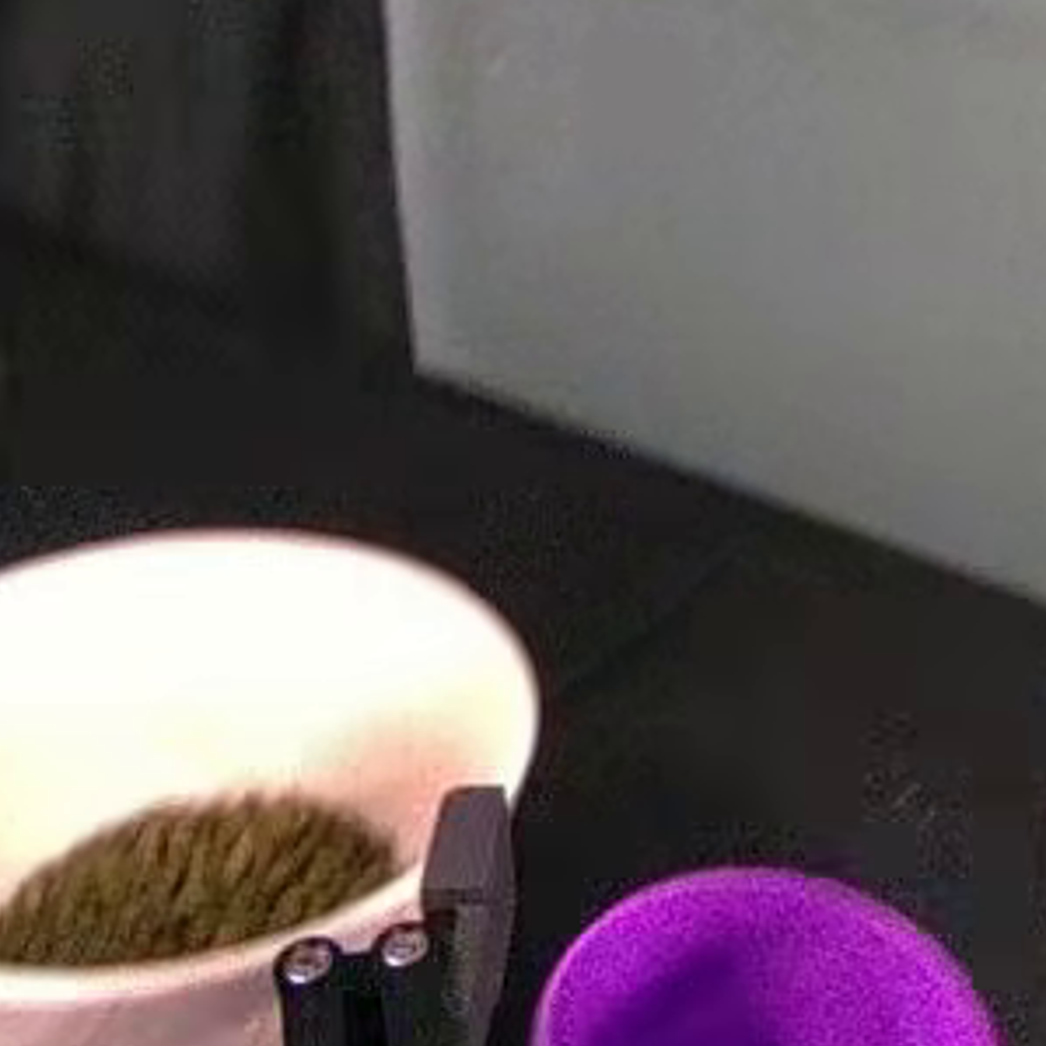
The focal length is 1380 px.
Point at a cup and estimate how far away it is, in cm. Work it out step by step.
Position in the image: (736, 984)
Opposite edges: (537, 1021), (969, 983)
Apparent size = √((969 - 537)² + (1021 - 983)²) = 434 px
Real size ≈ 6.3 cm
Depth = focal length × real size / apparent size = 1380 × 6.3 / 434 = 20.0 cm
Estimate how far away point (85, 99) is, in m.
0.883
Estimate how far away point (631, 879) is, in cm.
33.9
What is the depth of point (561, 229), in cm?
94.0
